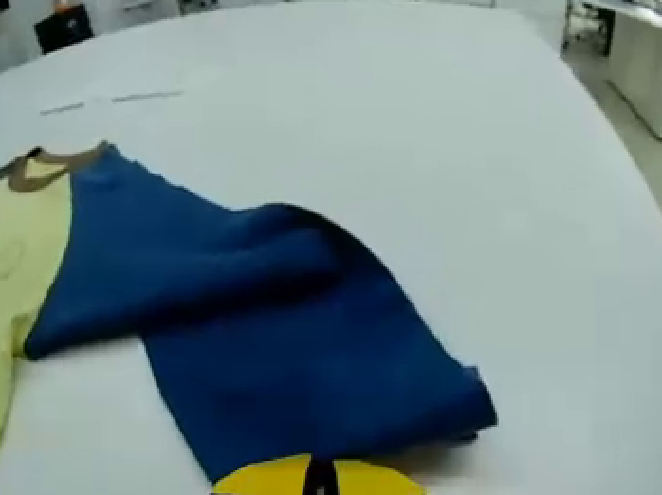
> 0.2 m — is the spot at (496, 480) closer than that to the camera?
yes
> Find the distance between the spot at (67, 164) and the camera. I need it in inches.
around 12.1 in
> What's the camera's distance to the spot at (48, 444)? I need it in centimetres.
around 12.5 cm
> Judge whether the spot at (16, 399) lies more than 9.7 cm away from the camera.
yes
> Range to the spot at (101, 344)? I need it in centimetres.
around 16.6 cm
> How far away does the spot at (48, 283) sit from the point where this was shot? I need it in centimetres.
around 19.1 cm
